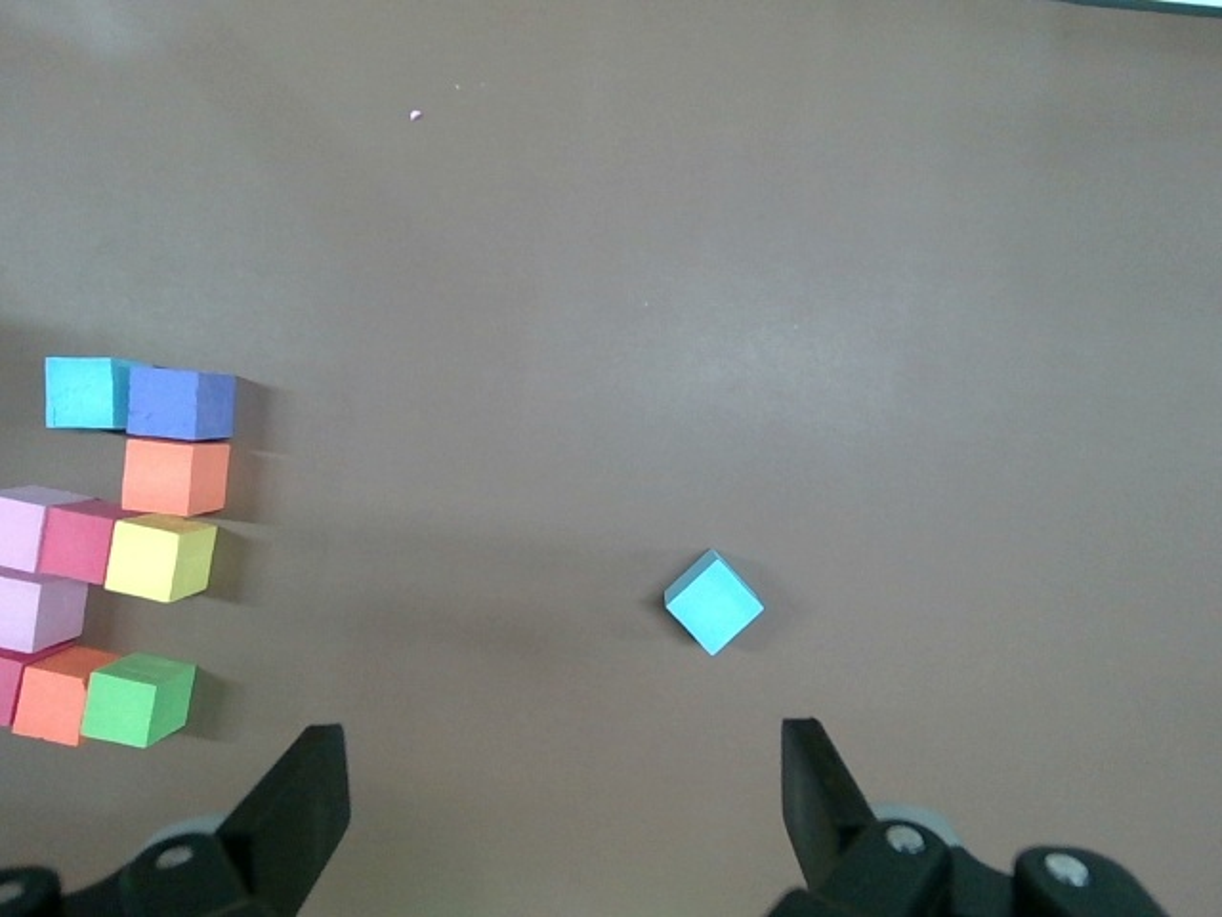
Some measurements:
In the real world, how wide is the light blue block at column 86, row 386?
1) 186 millimetres 2) 68 millimetres 3) 133 millimetres 4) 95 millimetres

2) 68 millimetres

distance camera the light blue block at column 86, row 386
1) 1139 millimetres 2) 347 millimetres 3) 191 millimetres 4) 628 millimetres

4) 628 millimetres

